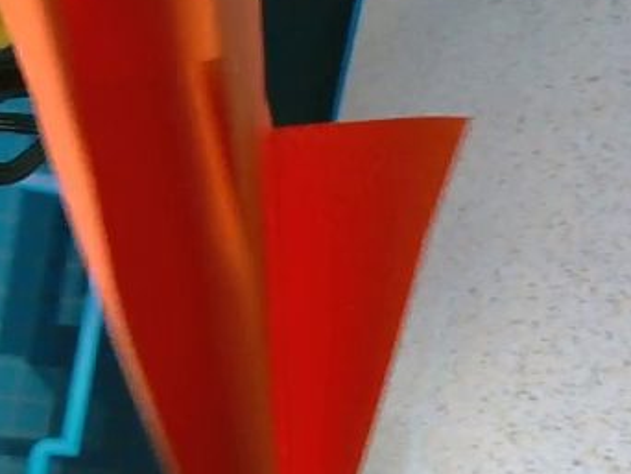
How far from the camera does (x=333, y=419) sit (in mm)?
95

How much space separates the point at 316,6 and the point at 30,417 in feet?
1.804

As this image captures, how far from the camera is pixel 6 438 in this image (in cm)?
78.6

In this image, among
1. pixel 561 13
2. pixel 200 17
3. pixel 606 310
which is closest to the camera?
pixel 200 17

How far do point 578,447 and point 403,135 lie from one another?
10.49 inches

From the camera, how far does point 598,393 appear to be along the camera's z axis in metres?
0.302

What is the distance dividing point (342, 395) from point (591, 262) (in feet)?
0.867

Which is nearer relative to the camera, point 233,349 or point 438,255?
point 233,349

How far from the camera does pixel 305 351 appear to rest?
3.77 inches

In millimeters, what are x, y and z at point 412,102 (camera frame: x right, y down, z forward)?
(80, -109, 588)

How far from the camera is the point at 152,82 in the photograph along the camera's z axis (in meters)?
0.084

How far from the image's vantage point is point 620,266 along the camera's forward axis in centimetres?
30.6

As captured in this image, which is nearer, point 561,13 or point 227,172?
point 227,172

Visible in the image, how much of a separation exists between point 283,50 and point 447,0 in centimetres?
31.3

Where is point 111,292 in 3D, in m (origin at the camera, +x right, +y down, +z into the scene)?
(-0.023, 0.006, 0.086)

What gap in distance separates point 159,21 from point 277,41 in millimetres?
779

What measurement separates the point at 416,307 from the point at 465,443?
0.125m

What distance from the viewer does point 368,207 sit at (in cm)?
9.2

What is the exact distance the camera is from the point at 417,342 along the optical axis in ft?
1.614

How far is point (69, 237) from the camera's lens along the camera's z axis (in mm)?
810

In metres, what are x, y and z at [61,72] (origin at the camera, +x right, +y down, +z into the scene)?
(-0.027, -0.018, 0.084)

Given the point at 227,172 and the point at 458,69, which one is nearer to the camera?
the point at 227,172

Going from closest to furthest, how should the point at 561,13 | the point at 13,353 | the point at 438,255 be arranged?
1. the point at 561,13
2. the point at 438,255
3. the point at 13,353
